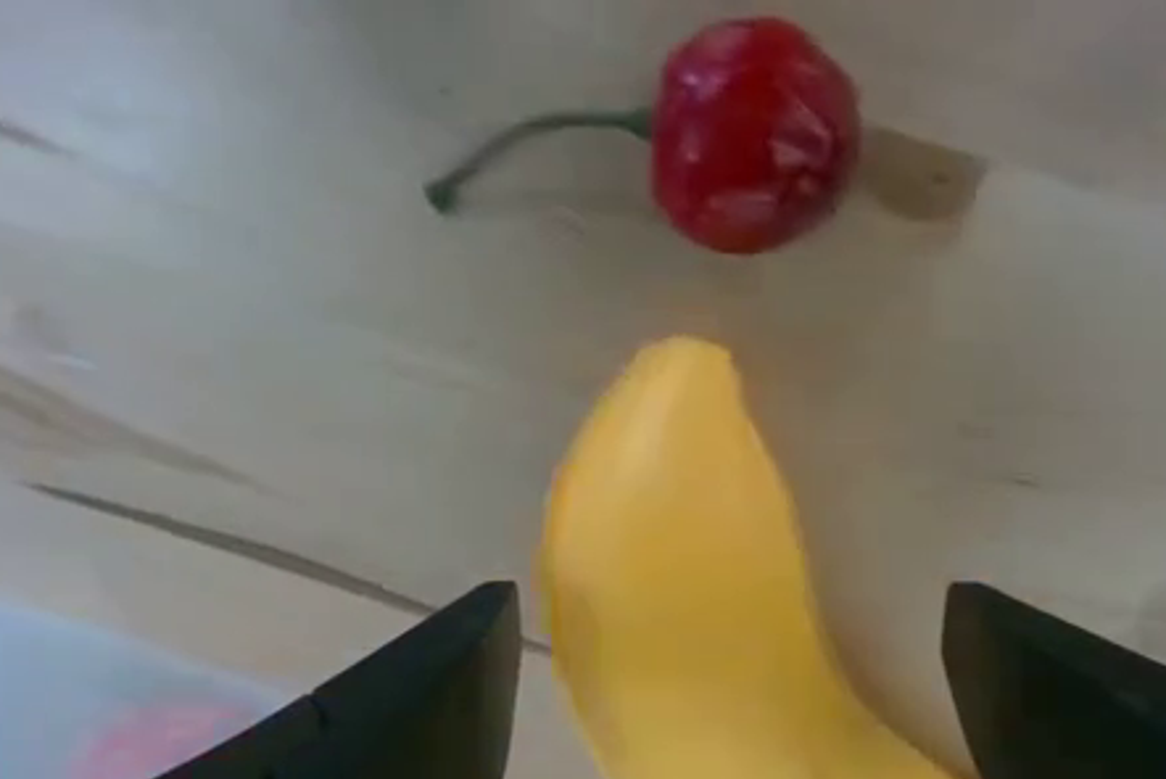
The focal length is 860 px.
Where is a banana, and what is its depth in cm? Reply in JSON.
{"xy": [718, 661], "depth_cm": 12.1}
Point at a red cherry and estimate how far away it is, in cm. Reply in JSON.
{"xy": [753, 133], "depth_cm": 8.6}
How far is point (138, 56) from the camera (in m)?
0.116
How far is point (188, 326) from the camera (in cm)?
13.1
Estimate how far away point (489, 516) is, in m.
0.136
